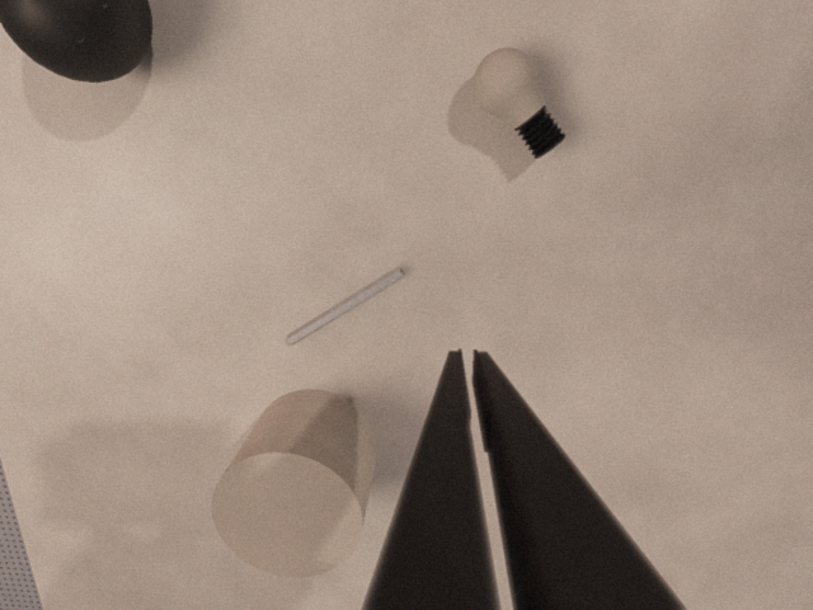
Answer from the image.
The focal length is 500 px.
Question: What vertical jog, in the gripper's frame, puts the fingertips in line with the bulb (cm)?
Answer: up 6.2

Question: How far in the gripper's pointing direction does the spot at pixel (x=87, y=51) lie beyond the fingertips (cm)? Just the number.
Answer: 4.2

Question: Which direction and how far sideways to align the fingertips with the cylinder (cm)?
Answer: left 5.2

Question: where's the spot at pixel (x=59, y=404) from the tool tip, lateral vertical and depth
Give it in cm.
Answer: left 16.8; down 5.8; forward 7.5

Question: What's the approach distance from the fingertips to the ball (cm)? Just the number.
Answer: 4.0

